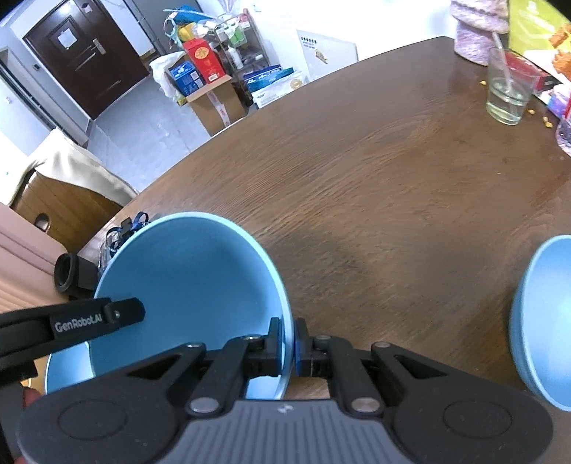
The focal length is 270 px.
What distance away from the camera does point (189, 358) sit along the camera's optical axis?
77mm

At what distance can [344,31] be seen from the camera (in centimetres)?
86.9

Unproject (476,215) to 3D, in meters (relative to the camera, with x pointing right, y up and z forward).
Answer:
(0.217, 0.025, 0.258)

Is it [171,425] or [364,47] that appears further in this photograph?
[364,47]

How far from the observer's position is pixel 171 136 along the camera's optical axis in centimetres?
206.2

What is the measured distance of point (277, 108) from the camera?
0.454 metres

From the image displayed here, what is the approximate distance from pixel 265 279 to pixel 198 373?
3.34 inches

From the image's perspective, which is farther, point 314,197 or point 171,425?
point 314,197

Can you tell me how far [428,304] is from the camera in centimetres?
23.1

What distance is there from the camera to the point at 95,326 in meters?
0.117

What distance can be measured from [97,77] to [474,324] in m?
4.834

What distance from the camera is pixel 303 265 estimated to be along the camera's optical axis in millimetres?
290

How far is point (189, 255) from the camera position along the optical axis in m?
0.177

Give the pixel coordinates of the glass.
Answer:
(509, 94)

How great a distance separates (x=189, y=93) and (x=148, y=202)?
142.6 centimetres

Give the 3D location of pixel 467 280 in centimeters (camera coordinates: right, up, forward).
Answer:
(18.3, -4.4, 22.9)

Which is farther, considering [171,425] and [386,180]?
[386,180]

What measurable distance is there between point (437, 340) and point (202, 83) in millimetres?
1800
